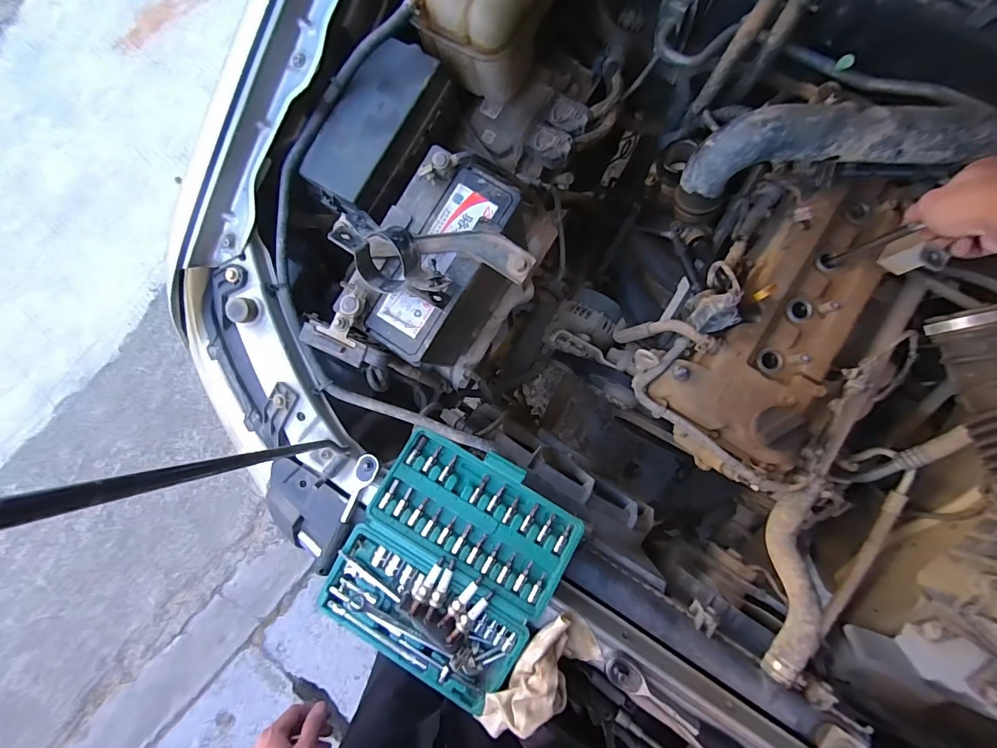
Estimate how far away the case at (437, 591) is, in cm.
50.3
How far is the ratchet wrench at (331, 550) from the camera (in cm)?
51.3
